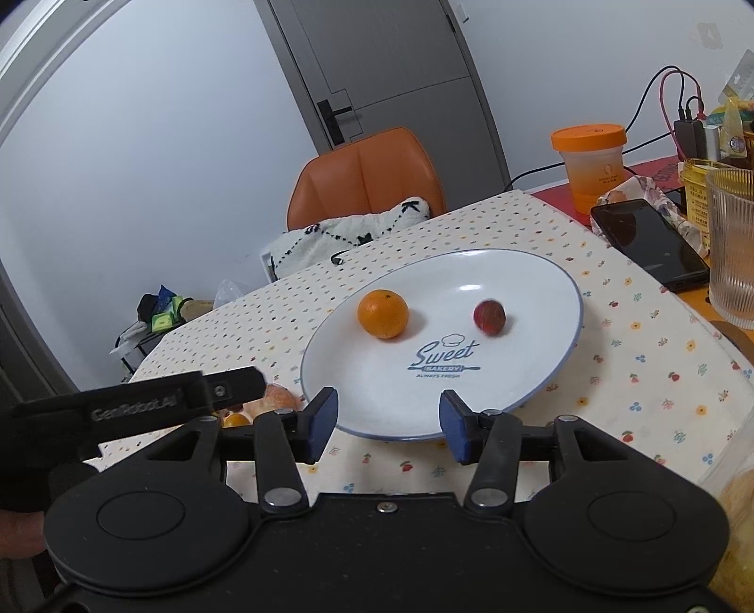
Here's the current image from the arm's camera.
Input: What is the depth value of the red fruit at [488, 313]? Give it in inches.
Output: approximately 9.9 in
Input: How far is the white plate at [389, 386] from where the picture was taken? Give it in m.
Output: approximately 0.255 m
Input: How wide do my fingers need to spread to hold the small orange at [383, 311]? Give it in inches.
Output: approximately 1.7 in
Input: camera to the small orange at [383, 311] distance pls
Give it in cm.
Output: approximately 28.6 cm
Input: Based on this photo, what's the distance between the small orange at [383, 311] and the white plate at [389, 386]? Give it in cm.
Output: approximately 6.3 cm
